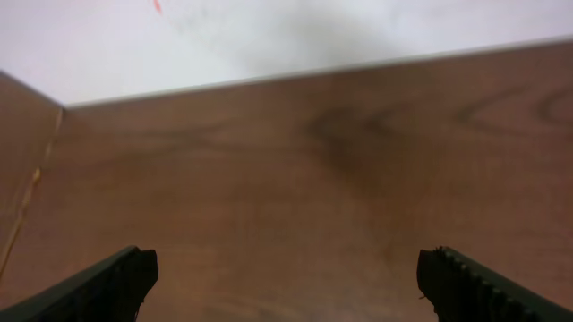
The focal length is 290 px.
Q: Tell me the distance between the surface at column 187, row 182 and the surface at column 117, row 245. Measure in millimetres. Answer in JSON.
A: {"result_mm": 143}
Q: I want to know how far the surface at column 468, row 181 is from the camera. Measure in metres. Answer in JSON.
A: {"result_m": 0.353}
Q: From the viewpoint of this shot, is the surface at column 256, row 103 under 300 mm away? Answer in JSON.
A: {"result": false}
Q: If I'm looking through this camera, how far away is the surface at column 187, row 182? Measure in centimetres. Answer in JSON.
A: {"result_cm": 45.4}
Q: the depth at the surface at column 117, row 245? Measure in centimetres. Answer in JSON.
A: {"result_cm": 44.4}
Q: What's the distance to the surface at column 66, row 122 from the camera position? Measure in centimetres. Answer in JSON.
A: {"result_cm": 57.7}
